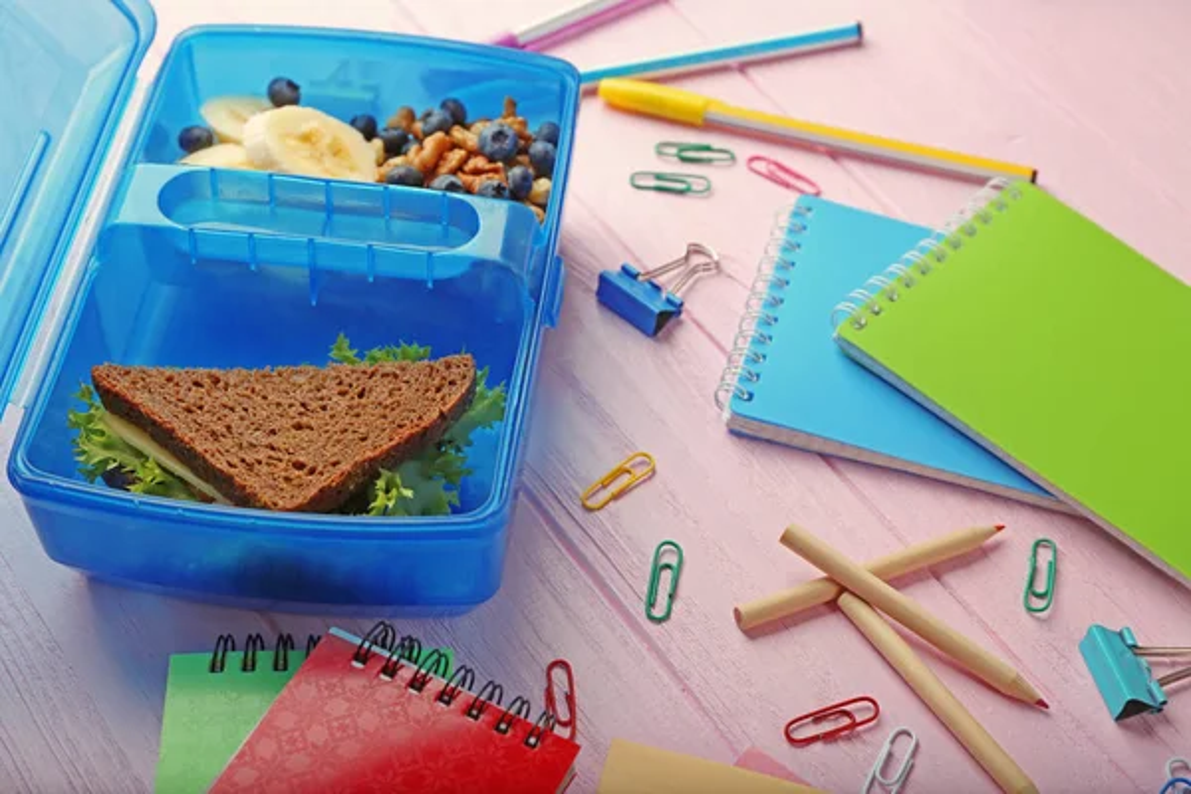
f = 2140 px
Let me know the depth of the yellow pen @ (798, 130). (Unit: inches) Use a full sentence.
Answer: The yellow pen @ (798, 130) lies at roughly 27.9 inches from the camera.
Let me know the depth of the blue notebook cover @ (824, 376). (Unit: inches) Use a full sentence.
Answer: The blue notebook cover @ (824, 376) lies at roughly 25.0 inches from the camera.
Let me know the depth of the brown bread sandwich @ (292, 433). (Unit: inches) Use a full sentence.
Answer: The brown bread sandwich @ (292, 433) lies at roughly 22.7 inches from the camera.
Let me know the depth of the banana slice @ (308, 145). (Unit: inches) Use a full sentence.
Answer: The banana slice @ (308, 145) lies at roughly 25.4 inches from the camera.
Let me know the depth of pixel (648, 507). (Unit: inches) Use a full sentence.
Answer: Pixel (648, 507) lies at roughly 23.9 inches from the camera.
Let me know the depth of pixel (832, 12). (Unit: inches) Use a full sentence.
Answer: Pixel (832, 12) lies at roughly 30.0 inches from the camera.
